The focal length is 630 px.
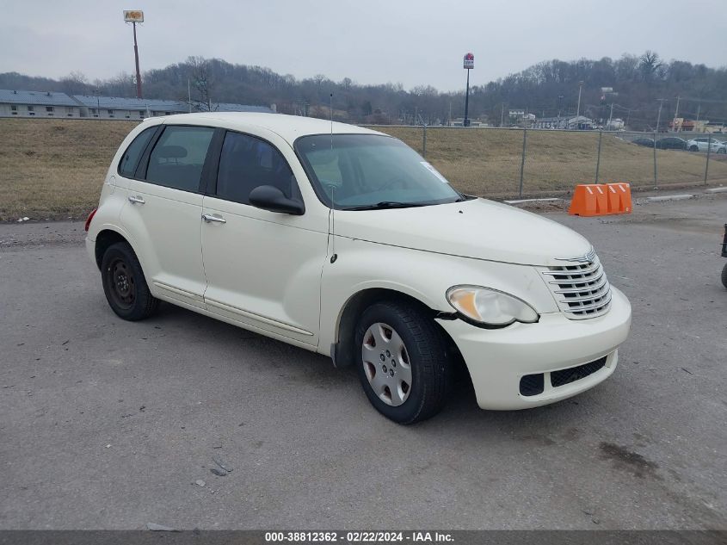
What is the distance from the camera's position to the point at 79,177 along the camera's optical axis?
1811 centimetres

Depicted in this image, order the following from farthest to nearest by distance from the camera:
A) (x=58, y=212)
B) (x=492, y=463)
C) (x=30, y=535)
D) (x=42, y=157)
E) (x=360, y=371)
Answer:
(x=42, y=157), (x=58, y=212), (x=360, y=371), (x=492, y=463), (x=30, y=535)

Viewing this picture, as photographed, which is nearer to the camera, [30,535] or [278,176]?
[30,535]

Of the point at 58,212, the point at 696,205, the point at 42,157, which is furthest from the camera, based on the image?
the point at 42,157

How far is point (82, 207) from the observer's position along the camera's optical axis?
12.8 metres

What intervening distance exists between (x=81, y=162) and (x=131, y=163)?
59.5 feet

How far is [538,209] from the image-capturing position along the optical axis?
15203 millimetres

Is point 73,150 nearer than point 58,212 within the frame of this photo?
No

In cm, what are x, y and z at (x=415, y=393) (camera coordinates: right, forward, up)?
(30, 368, -71)

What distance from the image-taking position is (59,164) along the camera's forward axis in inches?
827

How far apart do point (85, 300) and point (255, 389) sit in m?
3.05

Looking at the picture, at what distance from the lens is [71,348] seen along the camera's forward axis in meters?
5.16

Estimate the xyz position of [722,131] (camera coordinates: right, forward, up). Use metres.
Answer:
(24.58, 42.88, 9.67)

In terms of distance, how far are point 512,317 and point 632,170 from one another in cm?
2531

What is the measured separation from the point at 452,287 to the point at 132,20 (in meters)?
86.2

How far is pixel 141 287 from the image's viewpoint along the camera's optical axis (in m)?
5.58

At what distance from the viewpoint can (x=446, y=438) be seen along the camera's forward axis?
3740 mm

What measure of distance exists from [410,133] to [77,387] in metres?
27.9

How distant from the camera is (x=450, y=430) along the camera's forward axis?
151 inches

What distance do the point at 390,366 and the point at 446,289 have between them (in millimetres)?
644

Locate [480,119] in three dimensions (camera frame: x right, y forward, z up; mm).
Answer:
(5592, 29906, 7318)

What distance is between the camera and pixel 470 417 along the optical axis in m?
4.02

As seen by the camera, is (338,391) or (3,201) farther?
(3,201)
